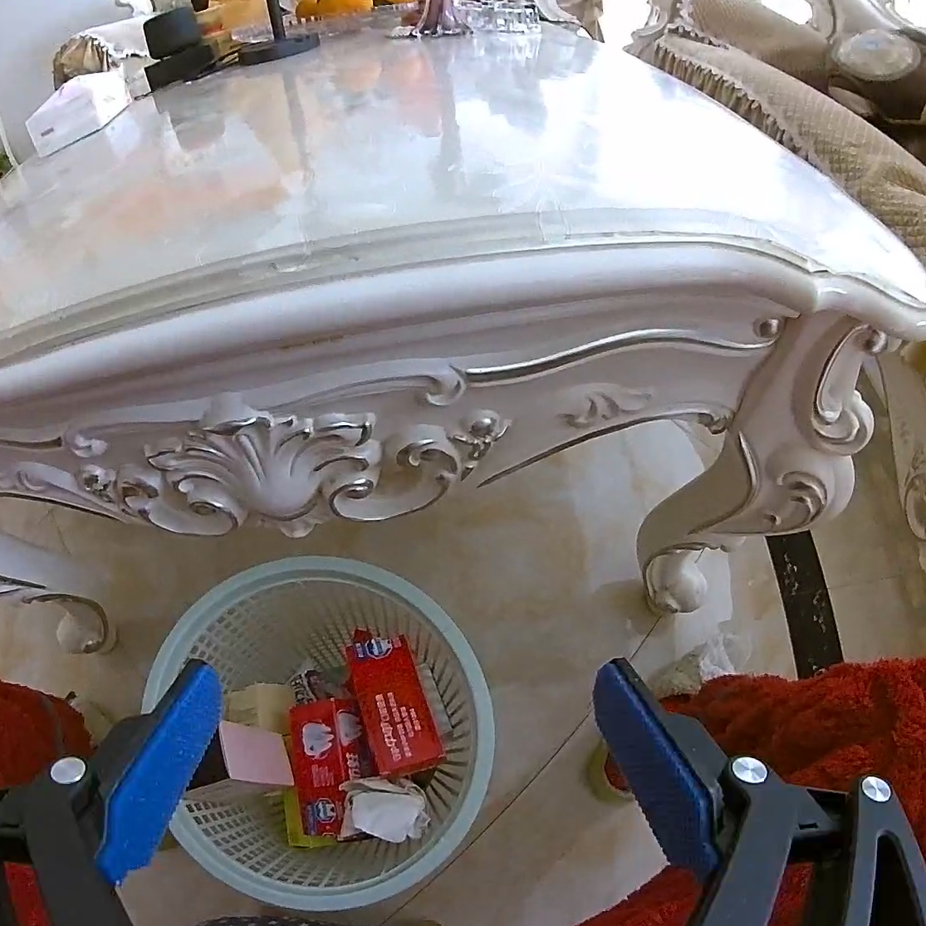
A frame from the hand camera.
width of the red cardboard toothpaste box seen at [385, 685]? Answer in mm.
48mm wide.

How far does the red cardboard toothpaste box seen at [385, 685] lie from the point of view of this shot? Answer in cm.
I'd estimate 35.2cm.

